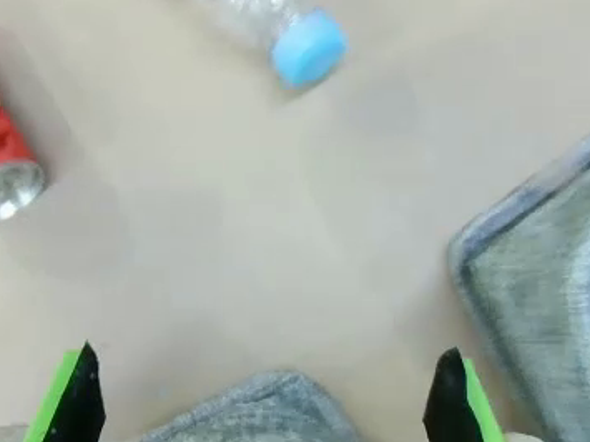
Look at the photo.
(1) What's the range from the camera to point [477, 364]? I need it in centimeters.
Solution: 26.5 centimeters.
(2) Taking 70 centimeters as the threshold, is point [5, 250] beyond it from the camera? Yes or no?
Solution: No.
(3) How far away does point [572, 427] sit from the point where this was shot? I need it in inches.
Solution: 7.6 inches.
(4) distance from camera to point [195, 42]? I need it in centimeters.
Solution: 28.9 centimeters.
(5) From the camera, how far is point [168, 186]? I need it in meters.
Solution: 0.281 meters.
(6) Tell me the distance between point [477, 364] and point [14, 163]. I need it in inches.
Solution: 9.0 inches.
